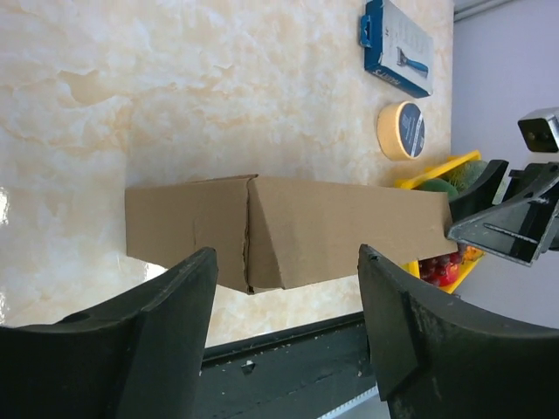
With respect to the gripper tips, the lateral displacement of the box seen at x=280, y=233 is 0.1 inches to the left.
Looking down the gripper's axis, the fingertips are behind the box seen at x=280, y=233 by 0.9 inches.
